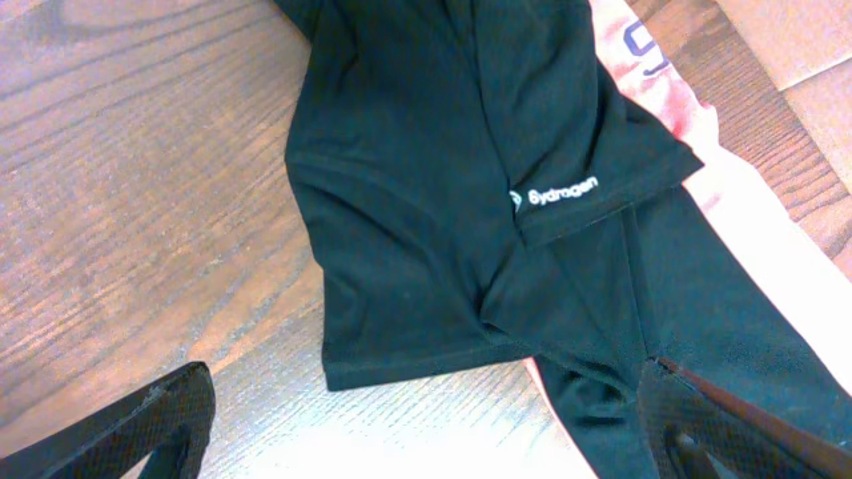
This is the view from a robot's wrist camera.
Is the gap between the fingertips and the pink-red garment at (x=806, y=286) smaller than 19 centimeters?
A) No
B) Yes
A
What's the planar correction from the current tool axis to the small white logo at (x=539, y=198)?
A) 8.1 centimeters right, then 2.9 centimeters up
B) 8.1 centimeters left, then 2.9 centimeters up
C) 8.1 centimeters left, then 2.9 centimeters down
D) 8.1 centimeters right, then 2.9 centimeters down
D
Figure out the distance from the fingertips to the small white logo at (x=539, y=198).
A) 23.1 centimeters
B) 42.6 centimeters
A
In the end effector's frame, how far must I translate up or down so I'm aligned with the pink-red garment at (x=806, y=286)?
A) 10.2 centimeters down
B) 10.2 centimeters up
A
